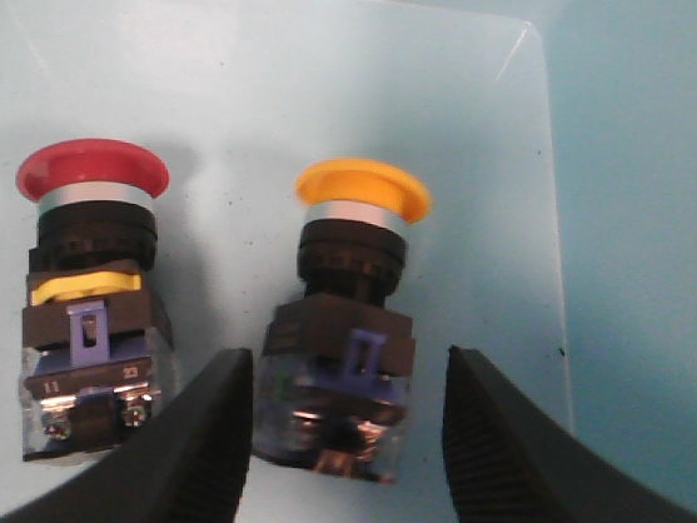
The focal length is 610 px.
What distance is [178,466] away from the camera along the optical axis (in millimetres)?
74

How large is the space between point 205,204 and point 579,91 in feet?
0.420

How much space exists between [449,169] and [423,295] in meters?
0.050

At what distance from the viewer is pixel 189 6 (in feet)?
0.745

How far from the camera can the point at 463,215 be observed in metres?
0.217

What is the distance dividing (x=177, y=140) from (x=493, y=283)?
0.387 ft

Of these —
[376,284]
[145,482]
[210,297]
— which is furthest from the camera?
[210,297]

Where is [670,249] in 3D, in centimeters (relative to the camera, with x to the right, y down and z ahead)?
(7.9, -0.3, 15.2)

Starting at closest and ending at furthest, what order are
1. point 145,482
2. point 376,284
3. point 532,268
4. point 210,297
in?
point 145,482
point 376,284
point 210,297
point 532,268

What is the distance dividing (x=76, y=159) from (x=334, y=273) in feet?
0.243

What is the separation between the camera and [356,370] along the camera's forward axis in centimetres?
15.0

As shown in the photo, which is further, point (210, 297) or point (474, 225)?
point (474, 225)

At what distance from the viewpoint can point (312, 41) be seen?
0.758 feet

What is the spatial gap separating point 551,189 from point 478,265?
39 mm

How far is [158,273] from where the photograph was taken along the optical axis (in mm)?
193

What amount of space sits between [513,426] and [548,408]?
0.121 metres

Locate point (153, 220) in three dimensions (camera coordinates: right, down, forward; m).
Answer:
(-0.055, -0.011, 0.174)

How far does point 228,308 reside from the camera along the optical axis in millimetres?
193

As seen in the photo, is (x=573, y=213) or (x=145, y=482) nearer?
(x=145, y=482)

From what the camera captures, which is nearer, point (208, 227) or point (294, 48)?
point (208, 227)

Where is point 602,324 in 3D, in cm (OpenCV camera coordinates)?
(7.2, 1.8, 17.7)

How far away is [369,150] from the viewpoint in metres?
0.220

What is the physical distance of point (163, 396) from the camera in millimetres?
152
